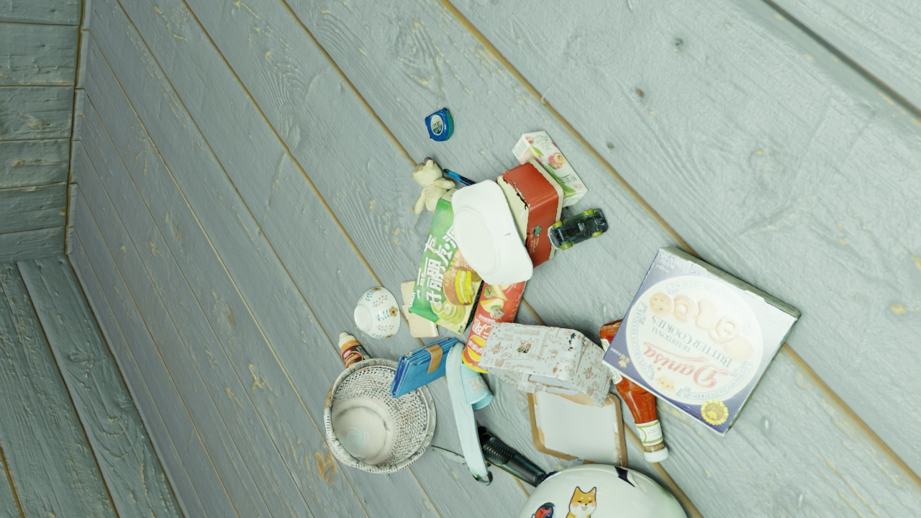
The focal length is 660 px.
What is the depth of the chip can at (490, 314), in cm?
112.6
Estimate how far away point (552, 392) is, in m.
0.980
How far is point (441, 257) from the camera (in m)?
1.122
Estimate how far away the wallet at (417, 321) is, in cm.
132.0
